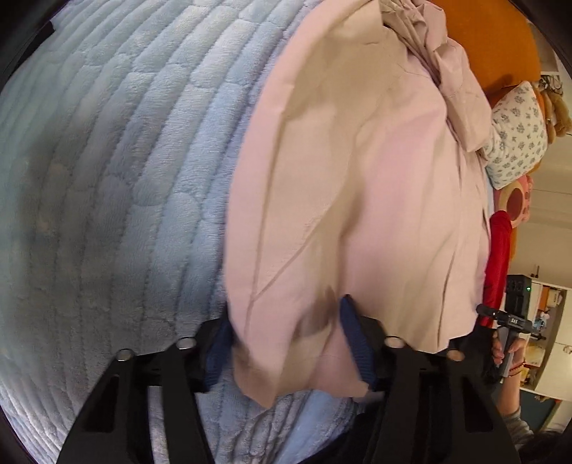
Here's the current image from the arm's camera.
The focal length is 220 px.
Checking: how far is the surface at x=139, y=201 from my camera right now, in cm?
About 9.4 cm.

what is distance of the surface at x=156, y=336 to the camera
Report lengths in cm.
It's 10.6 cm away.

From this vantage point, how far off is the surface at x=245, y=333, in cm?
It's roughly 10.3 cm from the lens.

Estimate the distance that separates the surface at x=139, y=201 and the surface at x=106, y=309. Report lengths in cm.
Close to 6.5 cm.

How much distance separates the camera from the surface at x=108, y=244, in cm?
I'd estimate 8.9 cm.

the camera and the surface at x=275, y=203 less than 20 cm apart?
Yes

